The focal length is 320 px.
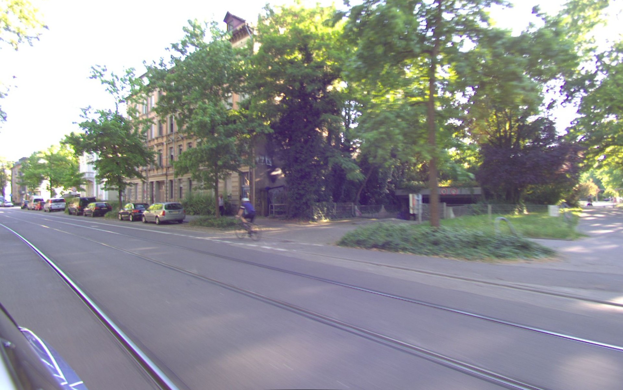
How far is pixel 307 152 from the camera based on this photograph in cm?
2035

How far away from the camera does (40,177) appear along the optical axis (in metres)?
48.1

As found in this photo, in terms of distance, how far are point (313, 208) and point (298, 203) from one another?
1.13 m

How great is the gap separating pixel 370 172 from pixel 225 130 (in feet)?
39.7

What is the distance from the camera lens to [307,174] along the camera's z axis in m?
20.7

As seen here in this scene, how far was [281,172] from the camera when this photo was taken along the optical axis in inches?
889

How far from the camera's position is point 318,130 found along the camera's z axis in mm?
19866

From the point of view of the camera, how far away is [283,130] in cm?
2138

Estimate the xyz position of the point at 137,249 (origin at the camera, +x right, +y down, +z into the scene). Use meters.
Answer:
(-5.17, 1.65, 9.87)

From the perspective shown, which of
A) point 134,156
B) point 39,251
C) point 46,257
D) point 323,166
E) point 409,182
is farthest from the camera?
point 409,182

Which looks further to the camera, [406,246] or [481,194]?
[481,194]

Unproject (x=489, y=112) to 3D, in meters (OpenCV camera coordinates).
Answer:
(5.97, -2.57, 10.57)

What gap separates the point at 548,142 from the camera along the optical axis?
23.4 meters

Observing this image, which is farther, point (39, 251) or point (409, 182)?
point (409, 182)

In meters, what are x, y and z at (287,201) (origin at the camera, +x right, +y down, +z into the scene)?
(-1.45, 0.57, 24.39)

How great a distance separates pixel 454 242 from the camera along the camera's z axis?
9.27 meters

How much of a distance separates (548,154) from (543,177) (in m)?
2.60

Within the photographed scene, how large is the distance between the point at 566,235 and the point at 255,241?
37.7 feet

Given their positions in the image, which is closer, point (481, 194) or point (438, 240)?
point (438, 240)

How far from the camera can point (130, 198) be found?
43792mm

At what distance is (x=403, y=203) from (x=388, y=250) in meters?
22.8

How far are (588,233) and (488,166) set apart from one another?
12.9 m

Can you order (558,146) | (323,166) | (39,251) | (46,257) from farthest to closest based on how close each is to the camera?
(558,146)
(323,166)
(39,251)
(46,257)
